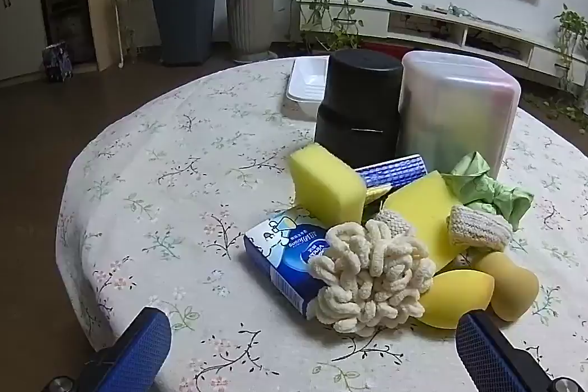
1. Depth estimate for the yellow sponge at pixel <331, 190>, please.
22.4 centimetres
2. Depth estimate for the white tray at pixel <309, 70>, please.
49.9 centimetres
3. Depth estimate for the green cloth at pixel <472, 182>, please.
25.0 centimetres
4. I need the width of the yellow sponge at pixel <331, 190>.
4.2 centimetres
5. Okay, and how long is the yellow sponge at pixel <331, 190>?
6.4 centimetres
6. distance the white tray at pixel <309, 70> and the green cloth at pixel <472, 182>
34.0 centimetres
